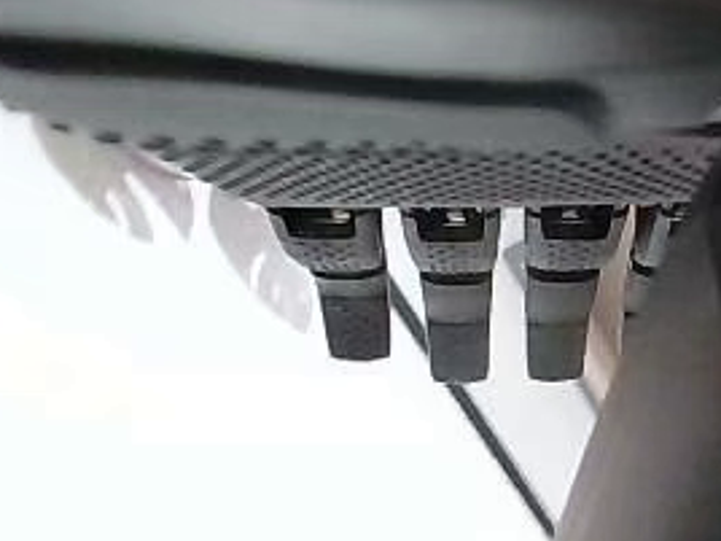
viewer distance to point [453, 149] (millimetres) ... 75
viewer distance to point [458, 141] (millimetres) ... 72
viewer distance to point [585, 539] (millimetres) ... 80
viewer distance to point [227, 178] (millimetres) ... 88
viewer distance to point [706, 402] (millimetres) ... 58
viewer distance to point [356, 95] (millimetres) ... 66
